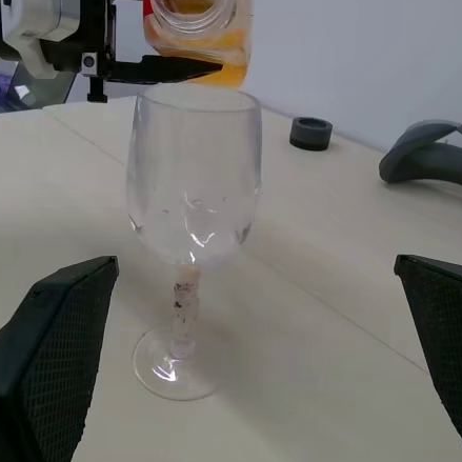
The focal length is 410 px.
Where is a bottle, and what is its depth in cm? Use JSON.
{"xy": [198, 19], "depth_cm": 21.7}
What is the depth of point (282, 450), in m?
0.226
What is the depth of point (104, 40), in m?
0.237
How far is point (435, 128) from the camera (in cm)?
44.5
